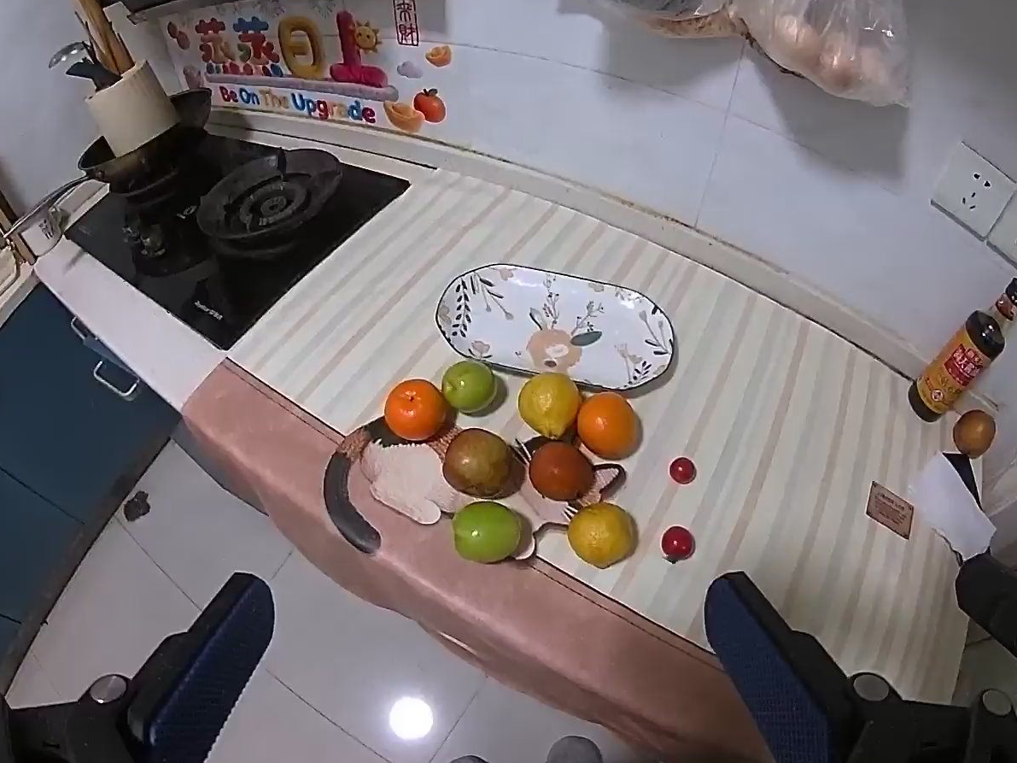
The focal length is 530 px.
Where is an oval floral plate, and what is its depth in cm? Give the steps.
Position in the image: (515, 318)
Opposite edges: (439, 301), (673, 350)
Span in pixels = sqrt((673 - 439)**2 + (350 - 301)**2) = 239 px
Actual span ~ 28.0 cm
Depth = focal length * actual span / span in pixels = 530 * 28.0 / 239 = 62.1 cm
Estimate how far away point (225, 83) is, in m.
0.884
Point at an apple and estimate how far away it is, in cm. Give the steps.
Position in the image: (467, 384)
Opposite edges: (453, 364), (485, 407)
Span in pixels = sqrt((485 - 453)**2 + (407 - 364)**2) = 54 px
Actual span ~ 5.4 cm
Depth = focal length * actual span / span in pixels = 530 * 5.4 / 54 = 53.0 cm
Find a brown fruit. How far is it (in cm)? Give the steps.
Position in the image: (562, 472)
Opposite edges: (537, 450), (582, 495)
Span in pixels = sqrt((582 - 537)**2 + (495 - 450)**2) = 64 px
Actual span ~ 5.9 cm
Depth = focal length * actual span / span in pixels = 530 * 5.9 / 64 = 48.9 cm
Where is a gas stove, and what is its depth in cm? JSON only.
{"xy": [144, 229], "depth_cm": 71.0}
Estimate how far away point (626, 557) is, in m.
0.476
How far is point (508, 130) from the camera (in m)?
0.686
